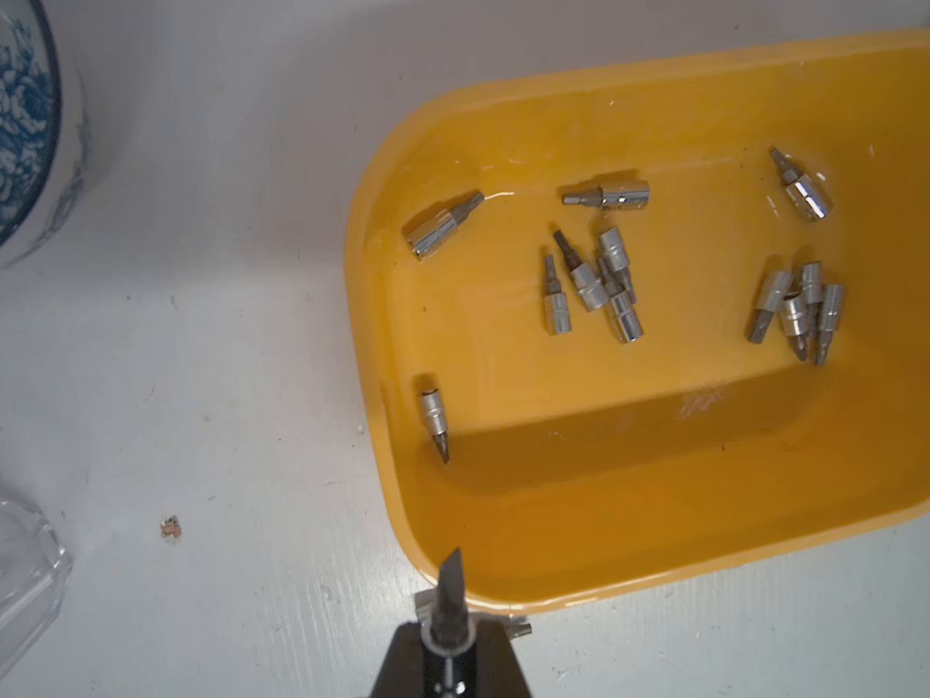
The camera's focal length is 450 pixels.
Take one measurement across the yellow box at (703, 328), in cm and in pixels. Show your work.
Physical span ≈ 17.1 cm
Edge pixels: (666, 60), (736, 564)
Apparent span = √((736 − 666)² + (564 − 60)²) = 509 px
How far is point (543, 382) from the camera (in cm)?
21.7
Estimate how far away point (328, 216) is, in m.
0.191
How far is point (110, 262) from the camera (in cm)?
18.5
